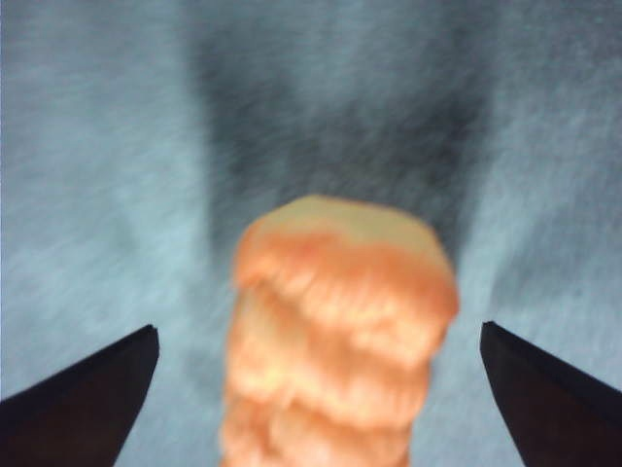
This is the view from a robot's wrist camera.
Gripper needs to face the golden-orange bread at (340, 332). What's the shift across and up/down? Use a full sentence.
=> To point right at the golden-orange bread at (340, 332), I need to shift 0.4 cm right and 1.3 cm up.
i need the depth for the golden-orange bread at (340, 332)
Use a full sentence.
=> The range from the camera to the golden-orange bread at (340, 332) is 10.3 cm.
